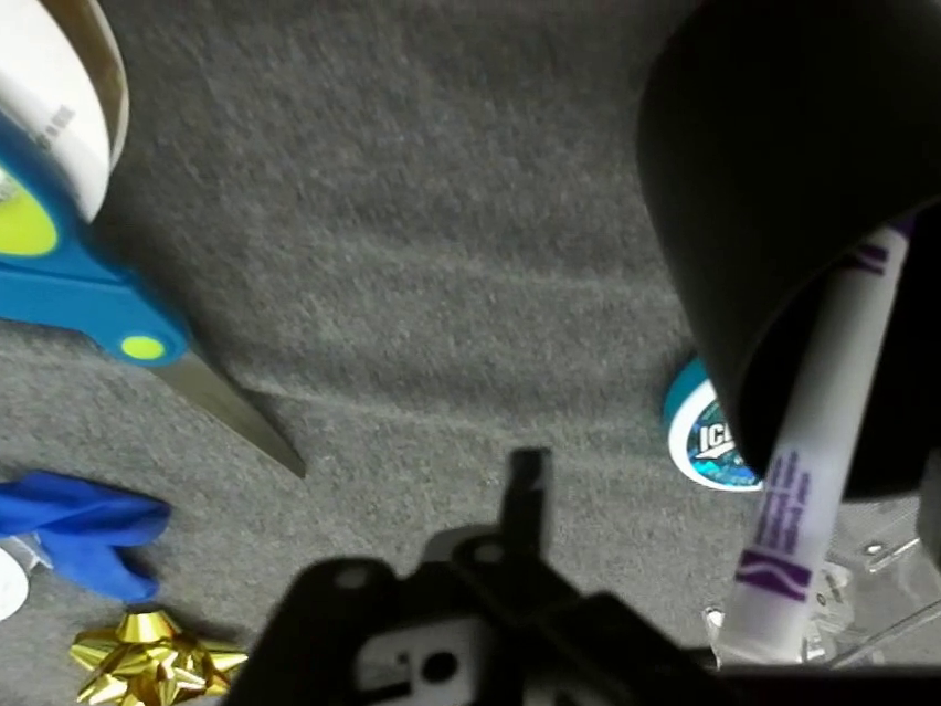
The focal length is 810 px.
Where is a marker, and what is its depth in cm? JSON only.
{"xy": [792, 534], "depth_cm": 14.3}
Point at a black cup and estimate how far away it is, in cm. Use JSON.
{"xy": [841, 119], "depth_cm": 15.1}
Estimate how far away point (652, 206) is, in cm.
19.9
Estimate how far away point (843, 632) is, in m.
0.439
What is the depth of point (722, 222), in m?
0.159
